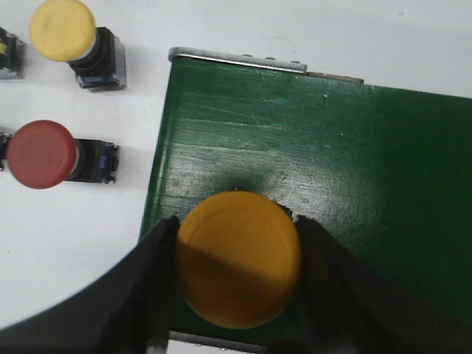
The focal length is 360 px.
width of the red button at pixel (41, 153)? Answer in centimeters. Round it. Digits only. 4
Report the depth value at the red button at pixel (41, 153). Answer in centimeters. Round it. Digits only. 20
